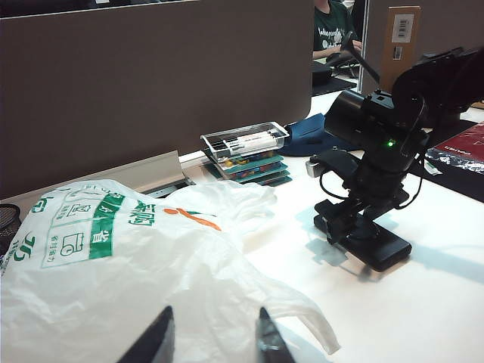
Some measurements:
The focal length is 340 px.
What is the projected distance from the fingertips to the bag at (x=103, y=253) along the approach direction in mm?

approximately 190 mm

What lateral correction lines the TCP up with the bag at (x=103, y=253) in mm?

132 mm to the left

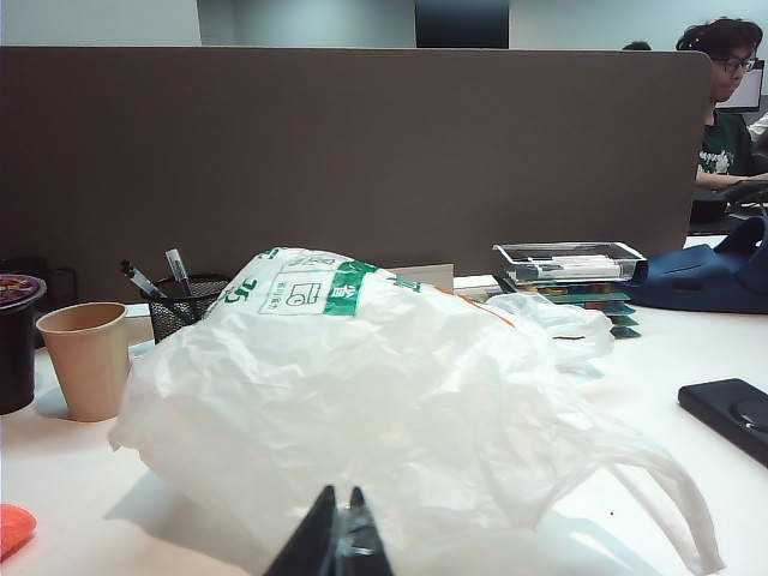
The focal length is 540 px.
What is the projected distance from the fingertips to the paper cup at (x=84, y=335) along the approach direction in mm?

approximately 321 mm

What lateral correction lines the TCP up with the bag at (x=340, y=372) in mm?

25 mm to the left

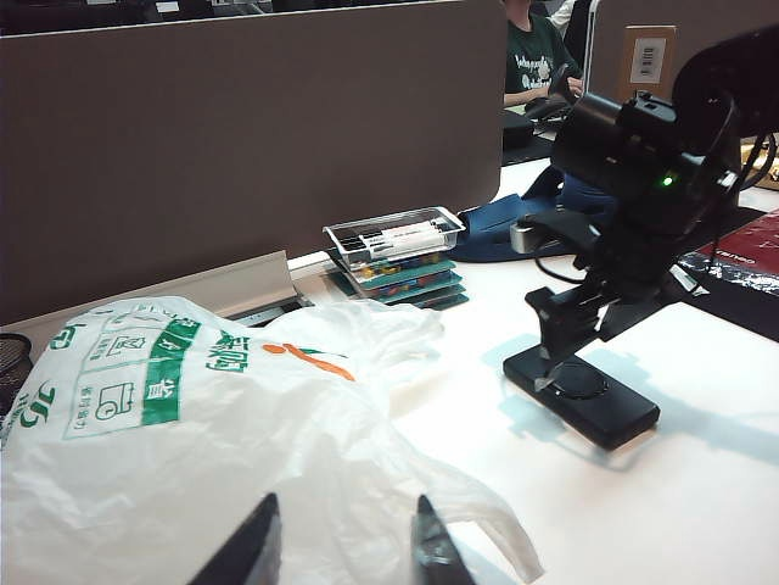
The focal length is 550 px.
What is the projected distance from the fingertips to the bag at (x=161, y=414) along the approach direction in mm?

approximately 189 mm

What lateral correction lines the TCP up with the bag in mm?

135 mm to the left

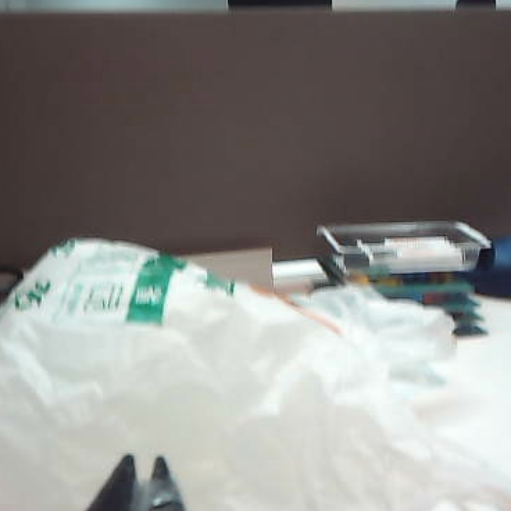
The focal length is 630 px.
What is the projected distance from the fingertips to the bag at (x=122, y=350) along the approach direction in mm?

approximately 206 mm

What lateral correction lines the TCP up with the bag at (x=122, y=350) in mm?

37 mm to the left

